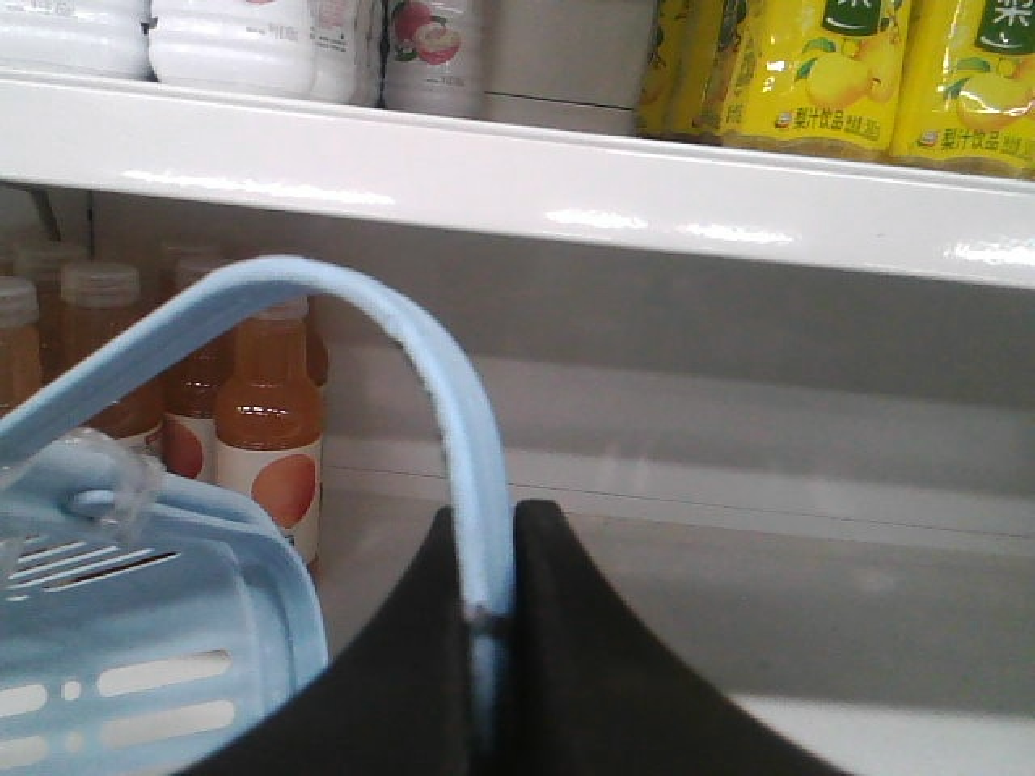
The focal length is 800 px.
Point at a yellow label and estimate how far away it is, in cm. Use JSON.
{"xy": [817, 73], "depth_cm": 32.9}
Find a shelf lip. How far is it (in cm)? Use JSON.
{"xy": [76, 133], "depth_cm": 23.0}
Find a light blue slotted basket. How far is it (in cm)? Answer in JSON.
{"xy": [149, 645], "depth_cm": 25.2}
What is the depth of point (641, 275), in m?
0.61
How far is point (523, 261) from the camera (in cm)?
61.3
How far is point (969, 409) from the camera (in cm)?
63.5
